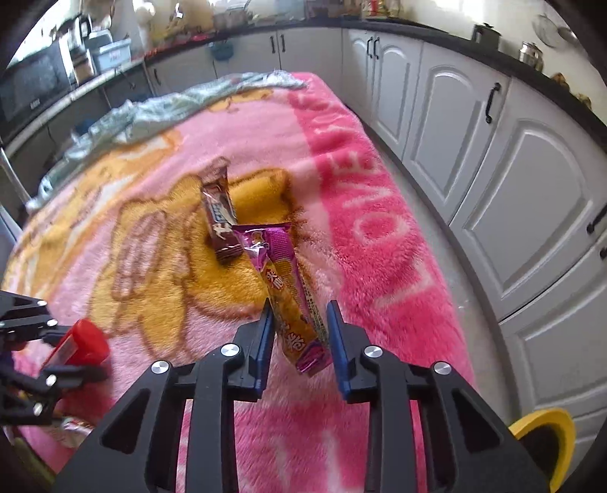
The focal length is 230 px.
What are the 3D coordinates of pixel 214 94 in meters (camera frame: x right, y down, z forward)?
(-0.178, -0.317, 0.376)

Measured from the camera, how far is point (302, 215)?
0.605 feet

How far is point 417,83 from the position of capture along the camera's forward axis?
0.645m

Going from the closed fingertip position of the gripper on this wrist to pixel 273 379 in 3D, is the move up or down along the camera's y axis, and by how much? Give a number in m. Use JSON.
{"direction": "down", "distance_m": 0.038}

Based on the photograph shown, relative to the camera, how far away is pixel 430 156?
0.748m

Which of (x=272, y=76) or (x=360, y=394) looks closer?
(x=360, y=394)

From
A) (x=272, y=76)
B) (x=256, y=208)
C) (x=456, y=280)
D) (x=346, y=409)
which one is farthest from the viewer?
(x=456, y=280)

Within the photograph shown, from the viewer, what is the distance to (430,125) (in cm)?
68.2

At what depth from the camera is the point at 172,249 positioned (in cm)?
17.5

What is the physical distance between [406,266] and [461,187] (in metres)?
0.697

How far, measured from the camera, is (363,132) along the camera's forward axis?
0.258 m

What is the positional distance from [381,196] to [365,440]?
183 millimetres

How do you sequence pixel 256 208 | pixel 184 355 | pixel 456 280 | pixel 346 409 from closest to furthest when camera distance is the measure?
pixel 346 409 < pixel 184 355 < pixel 256 208 < pixel 456 280

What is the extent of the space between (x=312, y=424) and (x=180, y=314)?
0.366 feet

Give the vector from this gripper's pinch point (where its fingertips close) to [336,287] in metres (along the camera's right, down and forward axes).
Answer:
(0.022, -0.012, 0.019)

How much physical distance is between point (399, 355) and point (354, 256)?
0.074 metres

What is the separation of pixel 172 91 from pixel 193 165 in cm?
147.6

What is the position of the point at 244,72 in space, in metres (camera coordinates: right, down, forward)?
(-0.360, -1.129, 1.133)

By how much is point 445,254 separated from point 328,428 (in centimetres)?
87.6

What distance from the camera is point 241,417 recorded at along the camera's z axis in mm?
104

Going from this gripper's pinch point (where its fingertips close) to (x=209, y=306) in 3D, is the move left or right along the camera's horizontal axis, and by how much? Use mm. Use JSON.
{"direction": "left", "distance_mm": 63}

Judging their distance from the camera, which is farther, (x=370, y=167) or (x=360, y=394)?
(x=370, y=167)

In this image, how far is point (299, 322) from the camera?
10.7 centimetres

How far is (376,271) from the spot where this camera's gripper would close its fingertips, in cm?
5.8

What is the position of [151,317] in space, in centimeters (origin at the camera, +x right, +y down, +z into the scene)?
(-11.0, 5.0, 14.1)

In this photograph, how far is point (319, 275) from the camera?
0.155 meters
